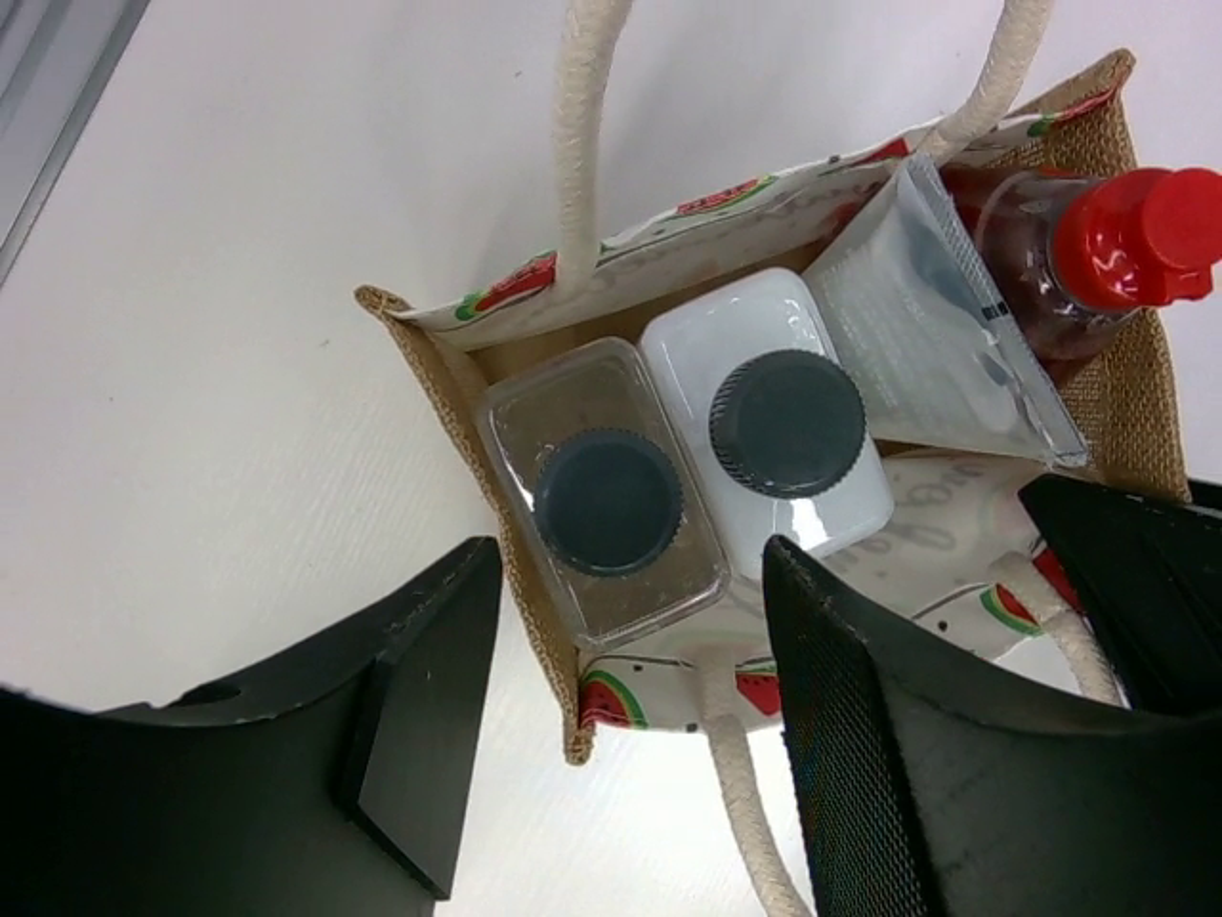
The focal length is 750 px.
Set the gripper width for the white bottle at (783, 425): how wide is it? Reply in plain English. A grasp on the white bottle at (783, 425) requires a jaw opening of about 4 centimeters.
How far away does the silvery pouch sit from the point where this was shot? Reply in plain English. Measured from the camera, the silvery pouch is 17 centimeters away.
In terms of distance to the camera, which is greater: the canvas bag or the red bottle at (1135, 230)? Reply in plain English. Of the canvas bag and the red bottle at (1135, 230), the more remote from the camera is the canvas bag.
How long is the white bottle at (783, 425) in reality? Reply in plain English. In real life, the white bottle at (783, 425) is about 7 centimeters long.
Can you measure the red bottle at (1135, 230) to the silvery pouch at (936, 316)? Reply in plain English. The red bottle at (1135, 230) and the silvery pouch sit about 4 centimeters from each other.
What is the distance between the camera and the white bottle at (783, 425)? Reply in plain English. The white bottle at (783, 425) lies at roughly 17 centimeters from the camera.
